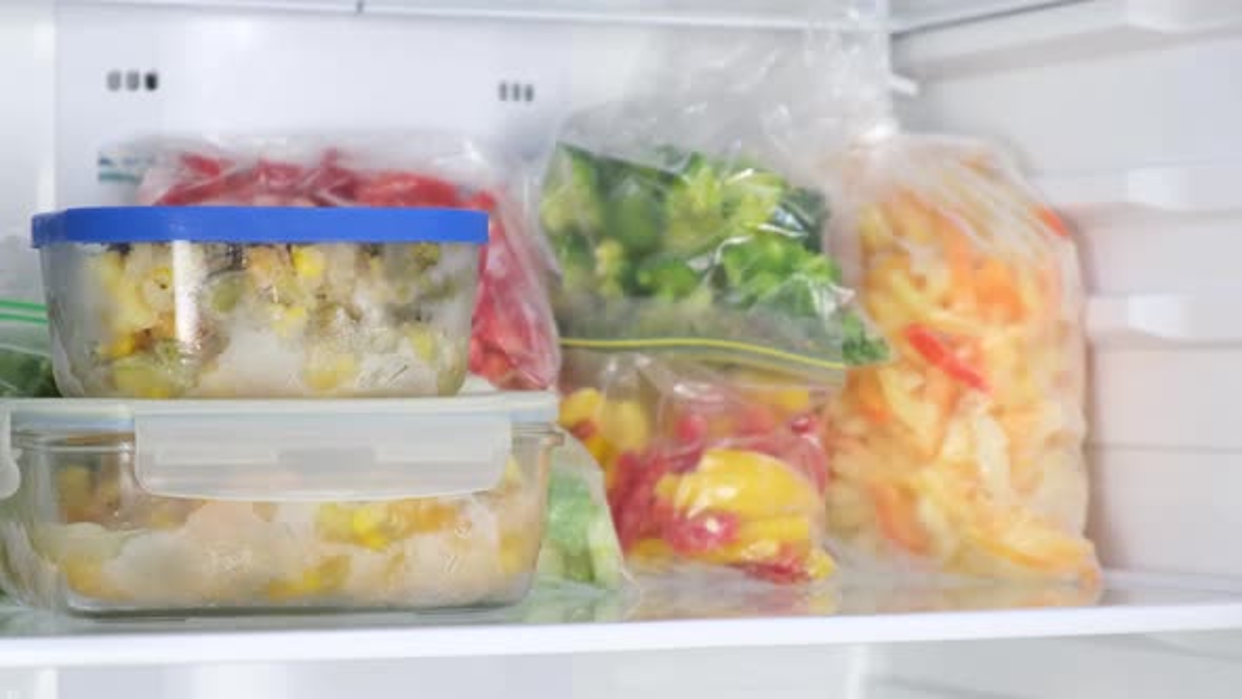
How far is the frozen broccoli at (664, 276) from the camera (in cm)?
112.5
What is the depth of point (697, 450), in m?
1.105
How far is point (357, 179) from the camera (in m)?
1.122
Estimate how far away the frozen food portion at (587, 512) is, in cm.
103.0
